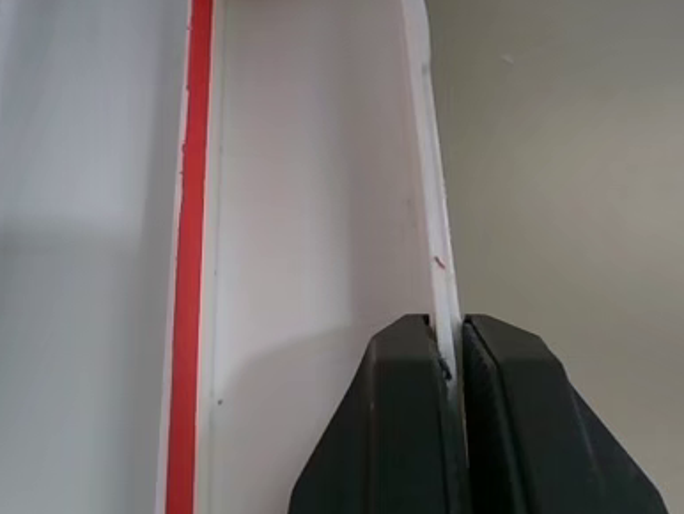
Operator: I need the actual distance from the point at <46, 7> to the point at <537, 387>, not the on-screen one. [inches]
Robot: approx. 4.7in
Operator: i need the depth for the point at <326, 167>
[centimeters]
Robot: approx. 12.6cm
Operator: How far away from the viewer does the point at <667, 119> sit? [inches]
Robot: approx. 5.3in
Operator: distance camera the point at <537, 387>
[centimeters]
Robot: approx. 7.1cm
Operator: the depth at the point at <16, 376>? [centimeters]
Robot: approx. 11.1cm
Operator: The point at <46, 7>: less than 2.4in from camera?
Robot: nope
